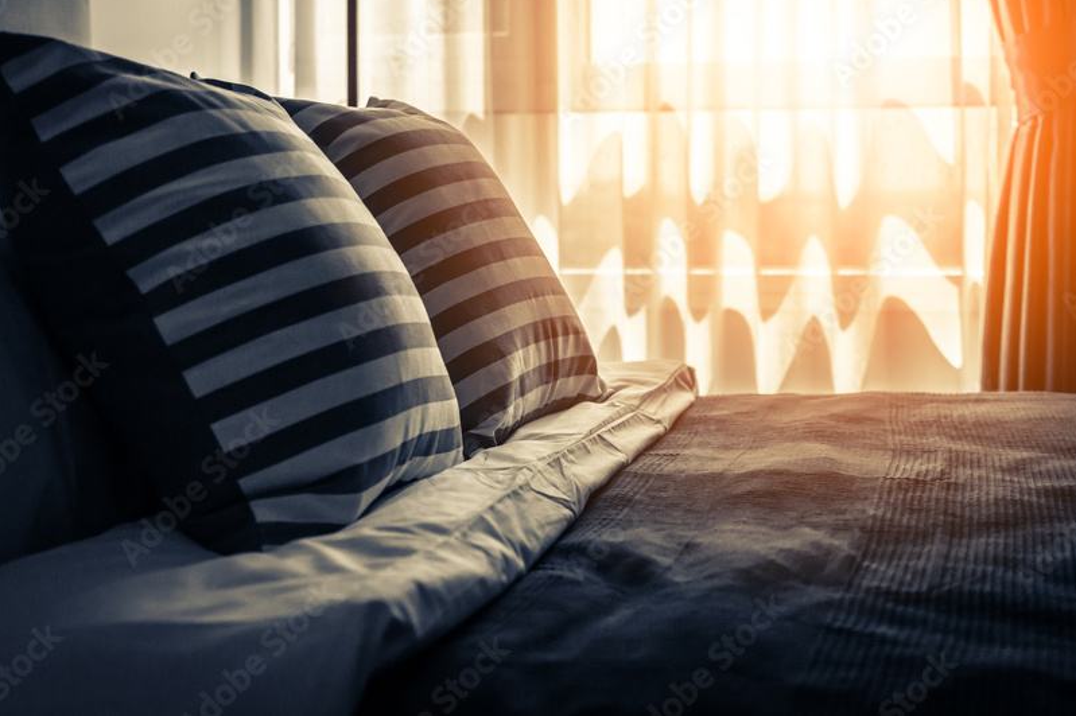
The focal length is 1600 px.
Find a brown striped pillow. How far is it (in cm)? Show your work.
Position in the image: (462, 261)
Edge pixels: (365, 108), (556, 409)
Apparent size = sqrt((556 - 365)^2 + (409 - 108)^2) = 356 px
Real size ≈ 39.9 cm
Depth = focal length * real size / apparent size = 1600 * 39.9 / 356 = 179.3 cm
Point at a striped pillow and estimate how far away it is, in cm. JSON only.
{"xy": [214, 291], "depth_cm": 139.6}
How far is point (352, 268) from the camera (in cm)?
146.3
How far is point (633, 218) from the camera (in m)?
3.329
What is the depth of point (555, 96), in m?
3.339
